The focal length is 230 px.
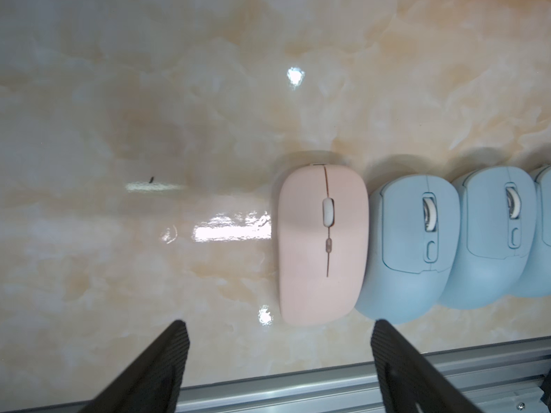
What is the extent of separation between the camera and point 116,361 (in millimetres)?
172

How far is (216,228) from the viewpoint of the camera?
14.9 cm

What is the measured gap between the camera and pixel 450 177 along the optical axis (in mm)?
165

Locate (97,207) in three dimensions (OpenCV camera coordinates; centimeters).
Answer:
(-10.0, 0.1, 13.5)

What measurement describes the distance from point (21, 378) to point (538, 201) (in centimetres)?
37.1

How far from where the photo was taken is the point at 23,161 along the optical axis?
0.123 metres

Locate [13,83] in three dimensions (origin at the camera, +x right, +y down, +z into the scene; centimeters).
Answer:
(-12.1, -5.4, 11.1)

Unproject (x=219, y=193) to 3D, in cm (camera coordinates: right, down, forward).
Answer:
(-3.4, -0.8, 14.2)

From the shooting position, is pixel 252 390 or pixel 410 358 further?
pixel 252 390

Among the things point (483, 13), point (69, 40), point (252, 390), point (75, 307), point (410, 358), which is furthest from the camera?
point (252, 390)

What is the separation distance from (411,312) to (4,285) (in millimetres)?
255

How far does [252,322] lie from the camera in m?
0.179

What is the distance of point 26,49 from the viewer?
10.8cm

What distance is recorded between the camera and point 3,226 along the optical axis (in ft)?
0.431

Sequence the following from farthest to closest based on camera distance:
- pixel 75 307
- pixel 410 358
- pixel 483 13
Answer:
pixel 75 307 → pixel 483 13 → pixel 410 358

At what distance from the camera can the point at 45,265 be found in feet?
0.465

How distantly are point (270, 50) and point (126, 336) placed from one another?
0.635 feet

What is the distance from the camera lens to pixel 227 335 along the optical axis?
0.588 ft

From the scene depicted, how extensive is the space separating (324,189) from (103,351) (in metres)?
0.182

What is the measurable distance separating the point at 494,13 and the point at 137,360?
23.1 centimetres

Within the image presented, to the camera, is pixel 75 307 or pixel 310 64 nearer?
pixel 310 64

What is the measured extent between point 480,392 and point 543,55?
0.315m

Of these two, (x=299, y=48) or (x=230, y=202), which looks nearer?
(x=299, y=48)
